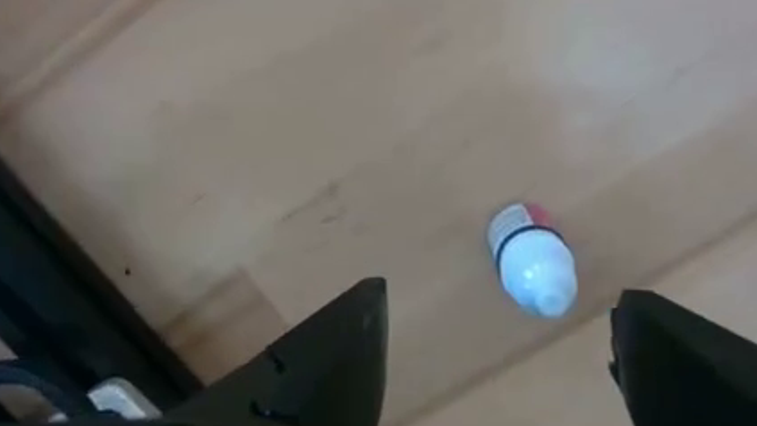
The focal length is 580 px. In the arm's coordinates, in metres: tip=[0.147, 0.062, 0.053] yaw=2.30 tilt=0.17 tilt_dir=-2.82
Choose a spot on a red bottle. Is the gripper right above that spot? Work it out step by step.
Red bottle: pixel (528, 256)
Going straight down, the gripper lands at: (485, 254)
Gap right in the image ≈ 0.009 m
Gap up in the image ≈ 0.003 m
Image right, in the arm's axes = (cos(yaw), sin(yaw)) = (cos(2.30), sin(2.30)) = (-0.666, 0.746)
Image up, in the arm's axes = (-sin(yaw), cos(yaw)) = (-0.746, -0.666)
Move = gap right × image right + gap up × image up = 0.009 × (-0.666, 0.746) + 0.003 × (-0.746, -0.666) = (-0.008, 0.005) m
Goal = tip + move = (0.147, 0.062) + (-0.008, 0.005) = (0.139, 0.067) m
Distance to move = √((-0.008)² + 0.005²) = 0.009 m
Lined up (within 0.02 m)? 0.009 < 0.02, so yes
